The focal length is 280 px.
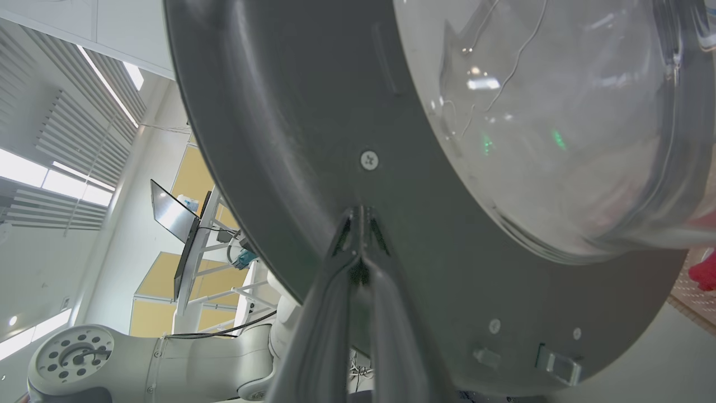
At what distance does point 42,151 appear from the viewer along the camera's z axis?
2.469 metres

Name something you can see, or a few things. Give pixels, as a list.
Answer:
- door [291, 111]

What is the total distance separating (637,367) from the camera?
1.403 ft
